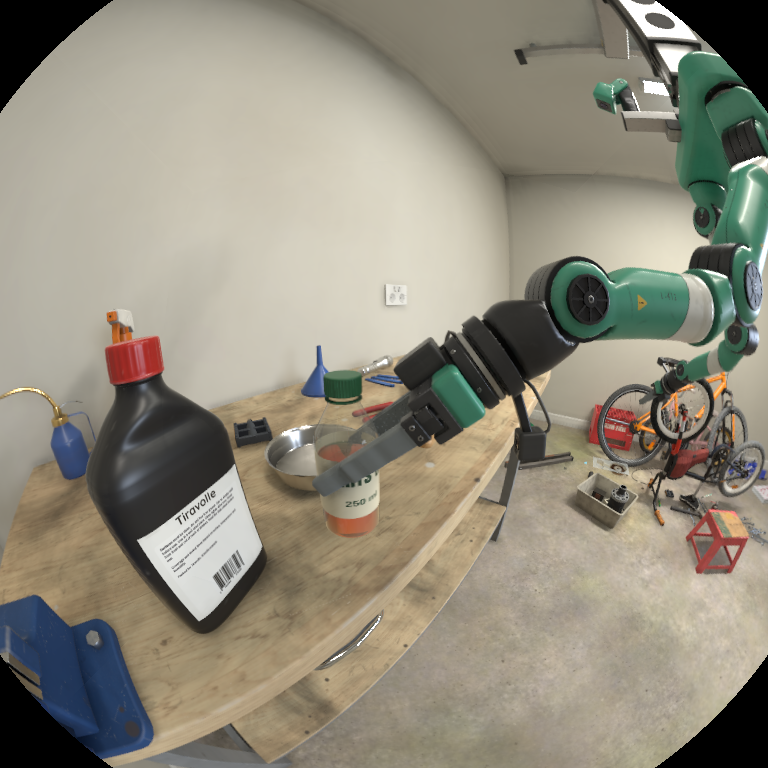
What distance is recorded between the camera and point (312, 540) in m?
0.264

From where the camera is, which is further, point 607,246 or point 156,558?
point 607,246

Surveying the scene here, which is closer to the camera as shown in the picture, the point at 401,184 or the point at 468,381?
the point at 468,381

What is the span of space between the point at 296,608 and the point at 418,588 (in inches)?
30.80

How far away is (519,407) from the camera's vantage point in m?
0.203

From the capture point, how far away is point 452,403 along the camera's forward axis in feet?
0.590

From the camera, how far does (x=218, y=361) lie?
0.629 metres

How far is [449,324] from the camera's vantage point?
1565mm

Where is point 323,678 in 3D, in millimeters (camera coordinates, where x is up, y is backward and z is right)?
(-776, -443, -159)

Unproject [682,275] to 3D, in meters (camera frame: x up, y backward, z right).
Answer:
(0.096, -0.136, 0.265)

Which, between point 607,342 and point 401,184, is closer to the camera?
point 401,184

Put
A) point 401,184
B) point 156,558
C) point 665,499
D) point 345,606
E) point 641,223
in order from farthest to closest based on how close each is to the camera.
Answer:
point 641,223 > point 665,499 > point 401,184 > point 345,606 > point 156,558

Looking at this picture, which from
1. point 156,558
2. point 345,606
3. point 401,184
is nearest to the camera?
point 156,558

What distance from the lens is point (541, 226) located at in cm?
211.4

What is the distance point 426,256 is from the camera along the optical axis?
1271mm

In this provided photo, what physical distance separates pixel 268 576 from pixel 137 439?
182 millimetres

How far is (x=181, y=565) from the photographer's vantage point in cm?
12.5

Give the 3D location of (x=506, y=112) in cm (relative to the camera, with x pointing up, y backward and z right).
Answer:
(179.1, -112.4, 80.8)

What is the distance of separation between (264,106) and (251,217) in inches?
15.60

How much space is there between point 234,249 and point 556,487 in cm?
207.3

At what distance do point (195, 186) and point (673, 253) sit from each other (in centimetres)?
319.0

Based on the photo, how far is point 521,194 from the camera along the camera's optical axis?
2122mm

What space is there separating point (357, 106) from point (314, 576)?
138.2cm
